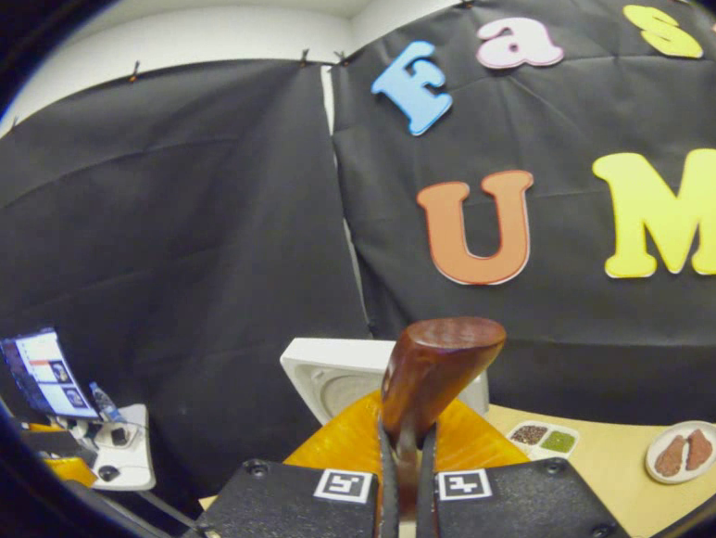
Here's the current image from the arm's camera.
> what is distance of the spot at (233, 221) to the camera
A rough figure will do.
~91 centimetres
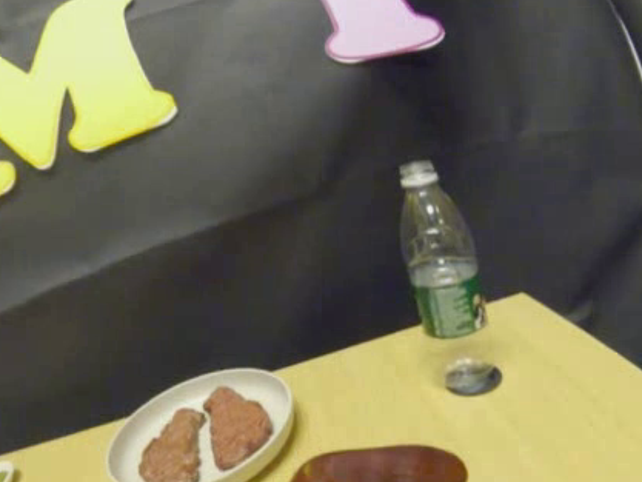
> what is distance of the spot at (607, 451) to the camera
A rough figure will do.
~28 centimetres
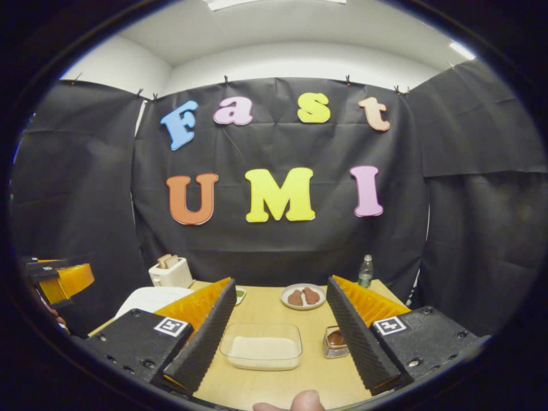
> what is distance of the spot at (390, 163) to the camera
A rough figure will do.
~91 centimetres
